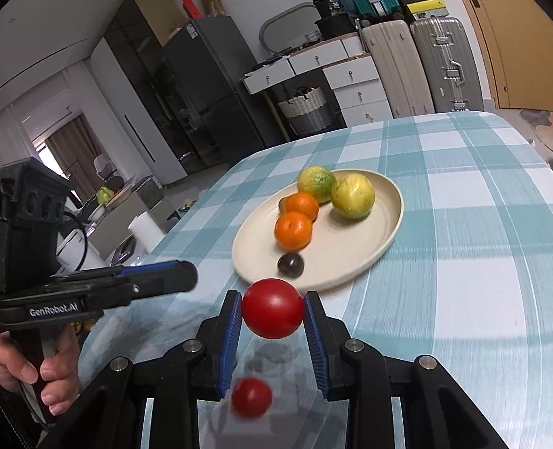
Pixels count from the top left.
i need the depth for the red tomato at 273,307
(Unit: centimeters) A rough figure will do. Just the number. 11
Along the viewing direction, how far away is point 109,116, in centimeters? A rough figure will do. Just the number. 264
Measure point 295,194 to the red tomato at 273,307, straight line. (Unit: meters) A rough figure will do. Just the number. 0.20
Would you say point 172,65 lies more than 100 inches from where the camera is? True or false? False.
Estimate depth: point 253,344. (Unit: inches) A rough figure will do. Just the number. 8
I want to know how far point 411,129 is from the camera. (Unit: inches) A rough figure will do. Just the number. 16
